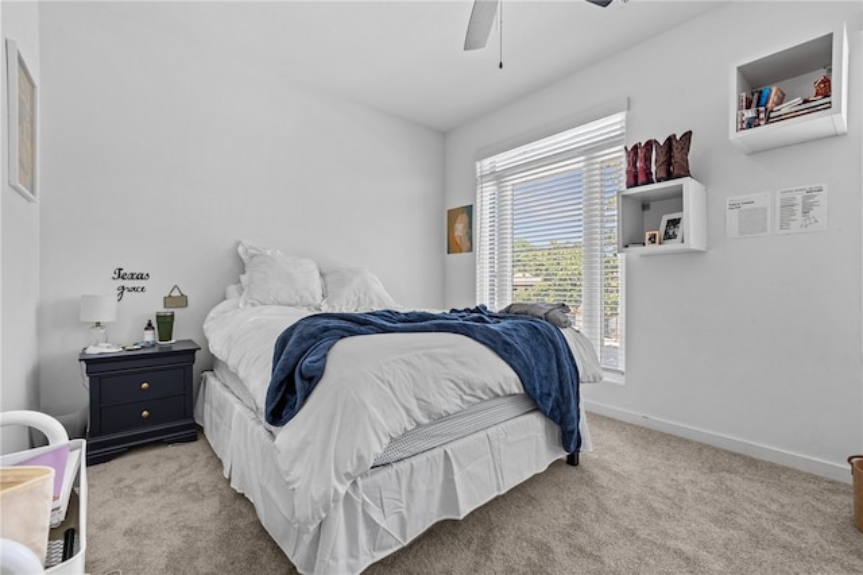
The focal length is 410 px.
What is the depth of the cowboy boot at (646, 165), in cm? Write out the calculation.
Endpoints: (645, 141), (645, 185)
Physical size: about 27.6 cm
Size in pixels = 185 - 141 = 44 px
Depth = focal length * physical size / size in pixels = 410 * 27.6 / 44 = 257.2 cm
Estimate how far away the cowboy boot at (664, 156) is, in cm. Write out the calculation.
Endpoints: (668, 136), (664, 181)
Physical size: about 27.9 cm
Size in pixels = sqrt((668 - 664)^2 + (181 - 136)^2) = 45 px
Depth = focal length * physical size / size in pixels = 410 * 27.9 / 45 = 254.2 cm
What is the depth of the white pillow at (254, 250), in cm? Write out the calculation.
Endpoints: (240, 259), (278, 250)
Physical size: about 29.2 cm
Size in pixels = sqrt((278 - 240)^2 + (259 - 250)^2) = 39 px
Depth = focal length * physical size / size in pixels = 410 * 29.2 / 39 = 307.0 cm
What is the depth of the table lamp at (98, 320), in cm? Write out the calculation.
Endpoints: (97, 294), (100, 353)
Physical size: about 33.4 cm
Size in pixels = sqrt((100 - 97)^2 + (353 - 294)^2) = 59 px
Depth = focal length * physical size / size in pixels = 410 * 33.4 / 59 = 232.1 cm
